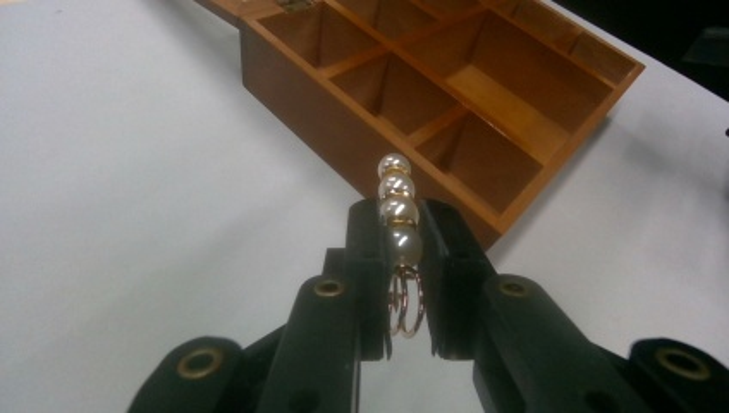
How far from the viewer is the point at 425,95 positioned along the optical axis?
9.31 inches

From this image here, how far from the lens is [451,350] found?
3.08 inches

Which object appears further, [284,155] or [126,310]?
[284,155]

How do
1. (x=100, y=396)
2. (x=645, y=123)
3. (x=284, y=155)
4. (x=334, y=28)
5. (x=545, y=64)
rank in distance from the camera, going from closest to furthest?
(x=100, y=396) → (x=284, y=155) → (x=334, y=28) → (x=545, y=64) → (x=645, y=123)

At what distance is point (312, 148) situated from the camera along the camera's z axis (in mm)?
241

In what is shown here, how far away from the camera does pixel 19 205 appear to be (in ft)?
0.587

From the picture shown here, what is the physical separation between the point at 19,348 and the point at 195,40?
0.220 metres

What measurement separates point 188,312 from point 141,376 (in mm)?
30

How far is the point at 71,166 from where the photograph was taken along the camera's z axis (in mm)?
196

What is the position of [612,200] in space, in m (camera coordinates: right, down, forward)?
(0.190, -0.005, 0.285)

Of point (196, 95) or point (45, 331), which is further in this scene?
point (196, 95)

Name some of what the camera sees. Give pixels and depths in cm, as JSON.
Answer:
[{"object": "box", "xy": [310, 98], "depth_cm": 21.5}]

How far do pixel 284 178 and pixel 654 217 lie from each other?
0.916ft

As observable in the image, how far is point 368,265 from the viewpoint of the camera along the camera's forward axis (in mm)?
76

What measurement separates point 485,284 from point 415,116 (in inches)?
7.70

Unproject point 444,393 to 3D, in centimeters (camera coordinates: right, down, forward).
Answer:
(3.8, 8.8, 17.6)

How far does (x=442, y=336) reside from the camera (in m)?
0.078

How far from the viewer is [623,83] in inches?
11.23
